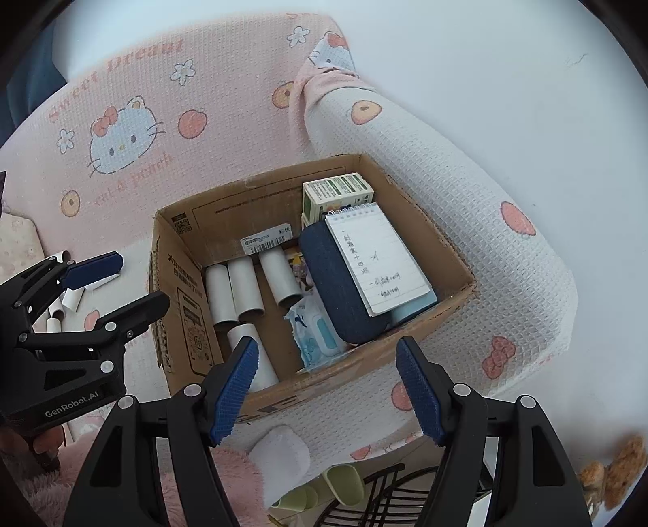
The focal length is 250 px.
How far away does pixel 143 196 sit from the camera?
426mm

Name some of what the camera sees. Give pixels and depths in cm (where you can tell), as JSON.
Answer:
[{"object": "black wire rack", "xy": [385, 499]}, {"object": "padded armrest", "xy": [466, 203]}, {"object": "brown cardboard box", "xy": [412, 226], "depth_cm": 24.4}, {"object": "floral cushion", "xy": [16, 247]}, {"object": "notepad", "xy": [375, 256]}, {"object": "navy pouch", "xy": [336, 284], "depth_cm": 23.6}]

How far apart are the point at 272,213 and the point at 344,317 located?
178mm

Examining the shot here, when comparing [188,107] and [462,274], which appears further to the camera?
[188,107]

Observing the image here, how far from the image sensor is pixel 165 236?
24.3cm

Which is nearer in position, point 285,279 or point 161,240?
point 161,240

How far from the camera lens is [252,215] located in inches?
12.35

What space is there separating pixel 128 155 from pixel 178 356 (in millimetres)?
474

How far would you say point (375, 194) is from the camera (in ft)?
0.93

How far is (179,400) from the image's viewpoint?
6.6cm

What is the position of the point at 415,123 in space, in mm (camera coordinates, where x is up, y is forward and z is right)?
(201, 271, 120)

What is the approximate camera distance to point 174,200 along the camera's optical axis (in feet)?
1.49

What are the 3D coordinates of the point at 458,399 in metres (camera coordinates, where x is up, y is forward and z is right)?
(-0.042, 0.069, 0.046)

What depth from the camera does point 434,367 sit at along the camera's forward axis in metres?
0.09

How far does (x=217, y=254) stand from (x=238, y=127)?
0.946 ft

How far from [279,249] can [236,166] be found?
0.23 meters

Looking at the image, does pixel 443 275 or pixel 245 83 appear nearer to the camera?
pixel 443 275

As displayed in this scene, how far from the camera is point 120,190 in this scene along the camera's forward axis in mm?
394
